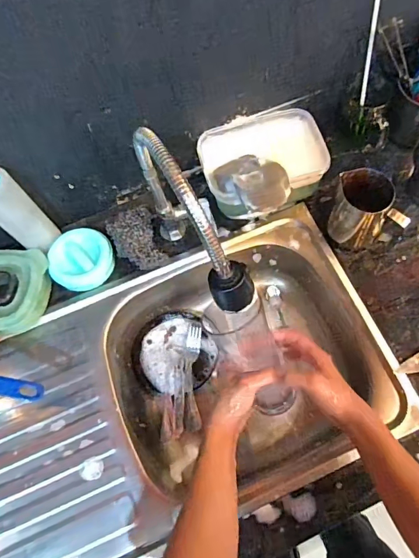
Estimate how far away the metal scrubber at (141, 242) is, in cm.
68.2
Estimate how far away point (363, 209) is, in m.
0.608
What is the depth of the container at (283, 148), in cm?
69.9
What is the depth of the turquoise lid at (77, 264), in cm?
67.6
